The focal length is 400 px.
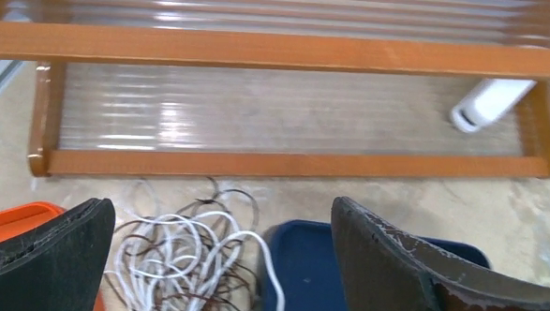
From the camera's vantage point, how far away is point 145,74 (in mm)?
378

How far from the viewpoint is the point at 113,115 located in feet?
1.190

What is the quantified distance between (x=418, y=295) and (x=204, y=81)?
337 mm

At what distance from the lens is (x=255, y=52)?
0.234 metres

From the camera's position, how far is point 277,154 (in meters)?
0.366

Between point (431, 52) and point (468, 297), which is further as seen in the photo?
point (431, 52)

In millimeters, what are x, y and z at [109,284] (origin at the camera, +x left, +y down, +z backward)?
(139, 108, -331)

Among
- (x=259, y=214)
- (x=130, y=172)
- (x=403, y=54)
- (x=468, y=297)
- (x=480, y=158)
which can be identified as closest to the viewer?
(x=468, y=297)

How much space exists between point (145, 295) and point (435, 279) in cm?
27.1

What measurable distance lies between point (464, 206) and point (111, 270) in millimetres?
341

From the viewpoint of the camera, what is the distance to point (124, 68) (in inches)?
14.74

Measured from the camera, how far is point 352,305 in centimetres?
12.5

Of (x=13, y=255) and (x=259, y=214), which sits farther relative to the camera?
(x=259, y=214)

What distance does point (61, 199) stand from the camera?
0.339 meters

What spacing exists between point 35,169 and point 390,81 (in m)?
0.348

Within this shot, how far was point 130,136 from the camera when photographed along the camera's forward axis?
14.26 inches

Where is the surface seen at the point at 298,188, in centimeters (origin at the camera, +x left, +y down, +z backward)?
(-2.1, 3.1, -38.7)

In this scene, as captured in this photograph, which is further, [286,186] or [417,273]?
[286,186]

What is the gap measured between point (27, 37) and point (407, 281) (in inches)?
8.79

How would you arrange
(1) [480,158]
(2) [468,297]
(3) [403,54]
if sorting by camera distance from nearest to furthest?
1. (2) [468,297]
2. (3) [403,54]
3. (1) [480,158]

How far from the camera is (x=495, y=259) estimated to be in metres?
0.411

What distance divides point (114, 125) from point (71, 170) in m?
0.059

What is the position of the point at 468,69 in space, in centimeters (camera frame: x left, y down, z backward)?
(-12.2, -5.5, -26.2)
